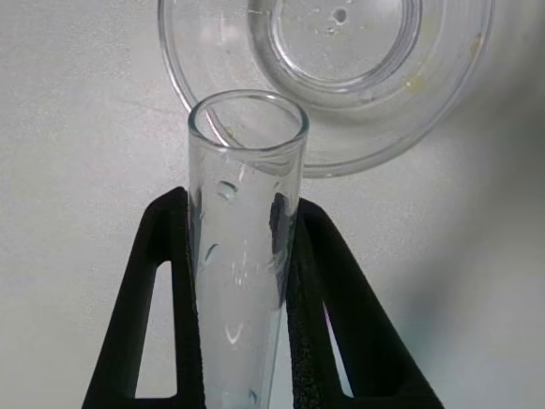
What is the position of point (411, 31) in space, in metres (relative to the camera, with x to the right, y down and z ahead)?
(0.042, -0.054, 0.200)

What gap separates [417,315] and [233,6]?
126mm

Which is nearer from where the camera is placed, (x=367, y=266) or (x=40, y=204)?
(x=367, y=266)

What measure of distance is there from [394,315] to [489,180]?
0.057 meters

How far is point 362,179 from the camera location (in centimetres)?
21.5

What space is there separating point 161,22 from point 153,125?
0.038 meters

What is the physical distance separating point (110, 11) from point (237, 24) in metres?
0.052

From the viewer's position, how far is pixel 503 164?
20.2 cm

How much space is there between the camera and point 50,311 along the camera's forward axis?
26.8cm

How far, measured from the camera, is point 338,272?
0.365ft

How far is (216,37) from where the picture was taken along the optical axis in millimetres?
217

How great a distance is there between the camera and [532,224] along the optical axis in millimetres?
204

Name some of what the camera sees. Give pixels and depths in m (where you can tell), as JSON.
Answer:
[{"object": "glass bowl", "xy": [464, 77]}, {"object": "blue tube", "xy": [244, 293], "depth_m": 0.117}]

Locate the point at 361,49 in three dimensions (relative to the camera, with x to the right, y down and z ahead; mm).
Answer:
(28, -50, 205)

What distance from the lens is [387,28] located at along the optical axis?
0.202 metres

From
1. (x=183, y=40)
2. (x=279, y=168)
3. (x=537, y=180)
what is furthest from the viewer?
(x=183, y=40)

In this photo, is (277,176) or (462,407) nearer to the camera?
(277,176)

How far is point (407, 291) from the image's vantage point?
22.0 centimetres
